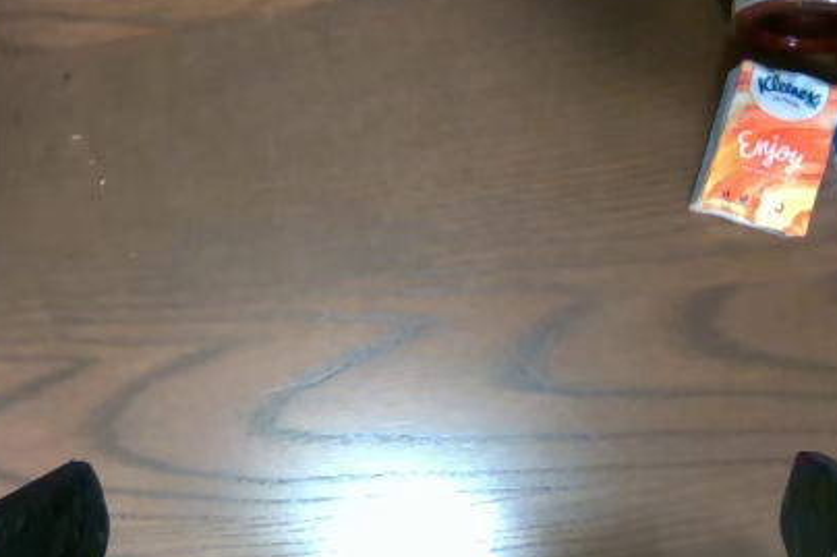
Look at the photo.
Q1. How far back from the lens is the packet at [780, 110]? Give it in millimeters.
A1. 310 mm

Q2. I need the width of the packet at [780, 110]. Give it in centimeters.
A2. 5.3 cm

